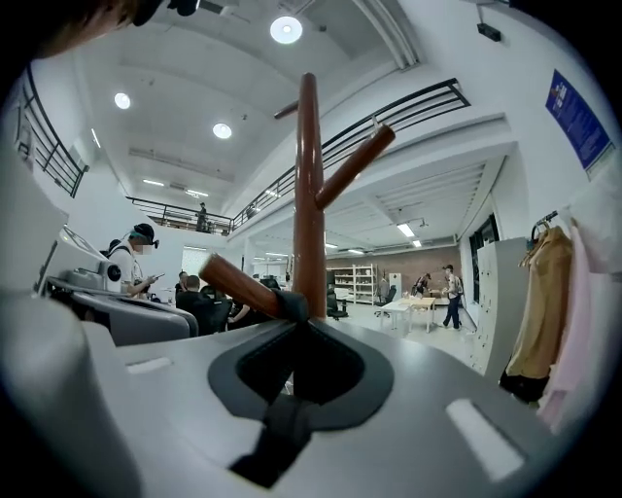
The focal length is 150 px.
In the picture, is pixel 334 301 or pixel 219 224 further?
pixel 219 224

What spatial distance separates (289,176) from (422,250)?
5128 millimetres

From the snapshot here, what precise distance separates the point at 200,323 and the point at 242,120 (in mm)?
5155

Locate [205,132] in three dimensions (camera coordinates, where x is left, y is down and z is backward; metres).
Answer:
(3.434, -3.757, -3.499)

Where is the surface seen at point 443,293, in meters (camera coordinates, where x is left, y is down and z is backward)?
(-4.619, 1.610, -3.900)

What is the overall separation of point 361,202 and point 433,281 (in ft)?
13.947

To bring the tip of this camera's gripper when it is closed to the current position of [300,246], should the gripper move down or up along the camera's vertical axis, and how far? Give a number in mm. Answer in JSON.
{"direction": "up", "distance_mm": 53}

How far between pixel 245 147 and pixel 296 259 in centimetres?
597.3

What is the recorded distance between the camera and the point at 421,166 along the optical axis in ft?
3.949

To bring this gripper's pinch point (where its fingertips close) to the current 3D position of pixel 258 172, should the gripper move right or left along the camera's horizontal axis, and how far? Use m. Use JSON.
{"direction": "left", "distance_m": 1.752}

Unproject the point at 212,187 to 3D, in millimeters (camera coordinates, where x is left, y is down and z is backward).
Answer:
(4787, -2923, -6167)

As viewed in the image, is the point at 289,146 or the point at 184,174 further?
the point at 184,174

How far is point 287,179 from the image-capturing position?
130.90 inches

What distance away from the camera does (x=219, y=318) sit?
1410 mm

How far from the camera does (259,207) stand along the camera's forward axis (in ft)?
14.758

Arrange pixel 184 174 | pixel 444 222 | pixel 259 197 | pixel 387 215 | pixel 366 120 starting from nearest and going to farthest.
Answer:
pixel 366 120, pixel 387 215, pixel 444 222, pixel 259 197, pixel 184 174

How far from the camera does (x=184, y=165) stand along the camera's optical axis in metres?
4.591

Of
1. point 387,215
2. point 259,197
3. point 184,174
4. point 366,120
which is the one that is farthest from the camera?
point 184,174

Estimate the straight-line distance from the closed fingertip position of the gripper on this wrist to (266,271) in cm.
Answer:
449.0

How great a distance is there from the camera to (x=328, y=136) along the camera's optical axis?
2.568 metres

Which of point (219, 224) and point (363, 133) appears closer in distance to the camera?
point (363, 133)

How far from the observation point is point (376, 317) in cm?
430.7

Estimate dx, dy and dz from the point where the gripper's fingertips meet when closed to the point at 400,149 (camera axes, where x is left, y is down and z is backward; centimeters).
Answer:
(-103.9, -115.6, -122.0)

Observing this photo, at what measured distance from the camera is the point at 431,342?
2235 millimetres

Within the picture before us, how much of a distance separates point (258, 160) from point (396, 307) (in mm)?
5881

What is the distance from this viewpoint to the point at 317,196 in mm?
137

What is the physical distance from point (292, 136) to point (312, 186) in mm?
4362
